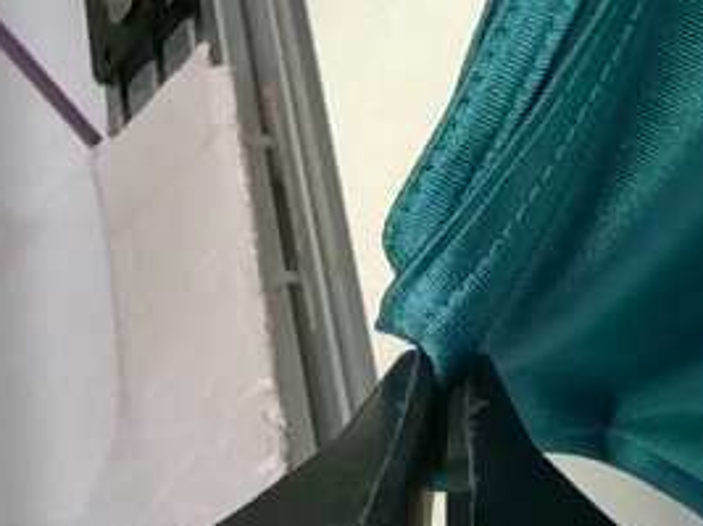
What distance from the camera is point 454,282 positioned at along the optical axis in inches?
4.95

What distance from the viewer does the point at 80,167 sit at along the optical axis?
18.61 inches

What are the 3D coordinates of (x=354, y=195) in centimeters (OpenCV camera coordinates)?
(0.2, -1.9, 29.7)

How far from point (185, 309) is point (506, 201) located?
0.842ft

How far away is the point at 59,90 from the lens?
0.45 m

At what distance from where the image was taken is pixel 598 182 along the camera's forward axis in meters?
0.13

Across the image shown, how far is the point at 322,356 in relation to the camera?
12.46 inches

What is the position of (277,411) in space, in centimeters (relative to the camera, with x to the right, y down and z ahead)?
(-2.1, 4.4, 31.4)

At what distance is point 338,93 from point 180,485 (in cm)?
14.5

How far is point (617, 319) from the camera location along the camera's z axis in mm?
145

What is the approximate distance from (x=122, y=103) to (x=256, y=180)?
111mm

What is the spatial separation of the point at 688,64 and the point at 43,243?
1.374ft

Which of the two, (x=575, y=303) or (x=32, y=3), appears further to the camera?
(x=32, y=3)

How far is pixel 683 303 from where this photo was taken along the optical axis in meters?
0.15

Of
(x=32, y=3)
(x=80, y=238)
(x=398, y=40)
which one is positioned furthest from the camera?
(x=32, y=3)

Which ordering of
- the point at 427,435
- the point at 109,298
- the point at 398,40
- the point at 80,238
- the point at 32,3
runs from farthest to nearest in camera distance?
1. the point at 32,3
2. the point at 80,238
3. the point at 109,298
4. the point at 398,40
5. the point at 427,435

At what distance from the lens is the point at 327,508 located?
0.09m

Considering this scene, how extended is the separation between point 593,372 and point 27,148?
0.43 metres

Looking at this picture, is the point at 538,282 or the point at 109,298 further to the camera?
the point at 109,298

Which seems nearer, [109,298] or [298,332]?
[298,332]

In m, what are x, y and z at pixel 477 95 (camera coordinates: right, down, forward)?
(0.015, -0.020, 0.121)

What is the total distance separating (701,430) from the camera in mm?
157

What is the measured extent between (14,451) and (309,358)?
243 millimetres
